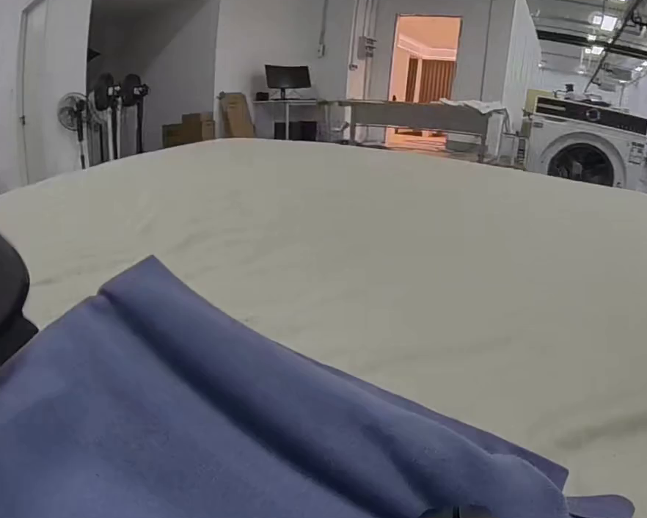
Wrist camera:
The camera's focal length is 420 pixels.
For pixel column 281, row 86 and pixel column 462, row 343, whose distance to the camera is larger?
pixel column 281, row 86

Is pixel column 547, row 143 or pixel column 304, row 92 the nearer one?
pixel column 547, row 143

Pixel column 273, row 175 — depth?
0.73 m

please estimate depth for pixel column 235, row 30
5.50 m

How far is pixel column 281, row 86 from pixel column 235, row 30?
1.11 m

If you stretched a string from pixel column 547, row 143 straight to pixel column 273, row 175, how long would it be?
1.69 m

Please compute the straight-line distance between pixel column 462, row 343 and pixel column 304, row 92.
7.01 m

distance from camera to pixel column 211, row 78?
5.50 m

